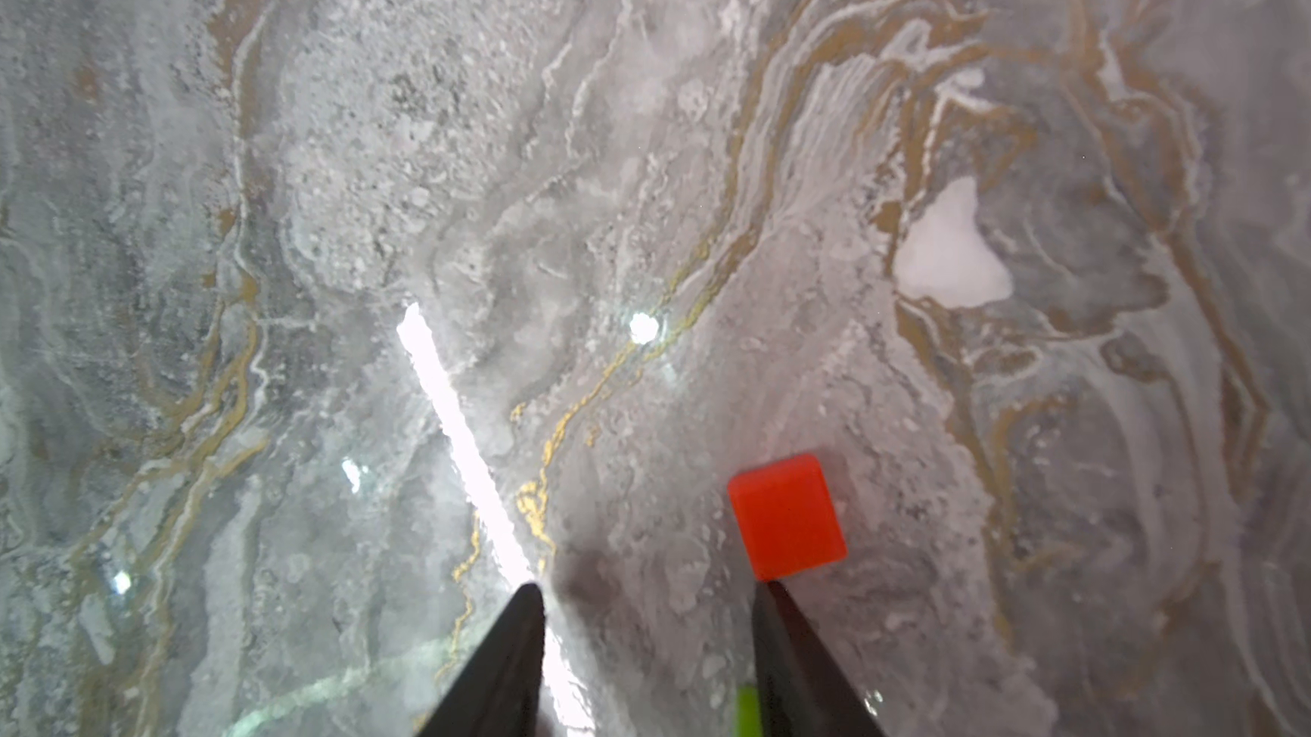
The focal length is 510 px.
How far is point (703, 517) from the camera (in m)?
0.099
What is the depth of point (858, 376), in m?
0.093
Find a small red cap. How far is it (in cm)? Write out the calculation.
Position in the image: (776, 494)
Endpoints: (741, 531), (832, 503)
Apparent size = sqrt((832 - 741)^2 + (531 - 503)^2) = 95 px
True size ≈ 1.7 cm
Depth = focal length * true size / apparent size = 510 * 1.7 / 95 = 9.1 cm
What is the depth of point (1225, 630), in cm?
8.6
